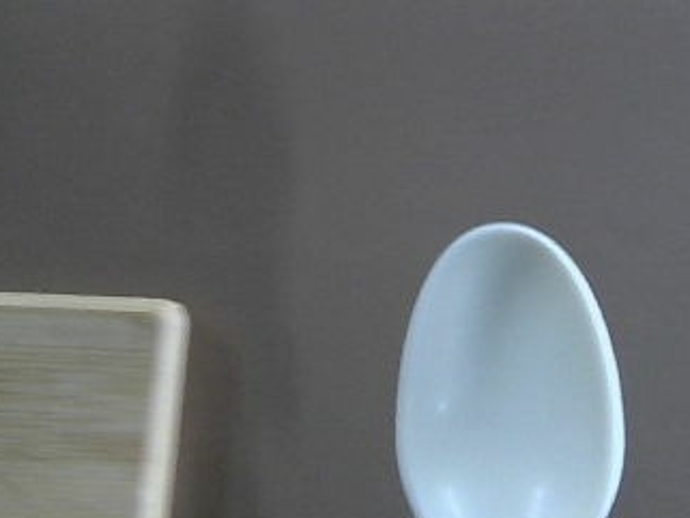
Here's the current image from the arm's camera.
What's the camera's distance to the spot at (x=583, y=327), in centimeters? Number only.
18.3
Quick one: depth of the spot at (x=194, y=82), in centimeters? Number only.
24.5
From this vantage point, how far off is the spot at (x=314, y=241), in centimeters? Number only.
24.5
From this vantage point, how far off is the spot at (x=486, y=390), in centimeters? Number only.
17.8
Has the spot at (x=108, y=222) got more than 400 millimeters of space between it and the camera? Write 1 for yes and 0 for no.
0
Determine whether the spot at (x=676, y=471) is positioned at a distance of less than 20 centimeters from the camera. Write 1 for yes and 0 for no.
0
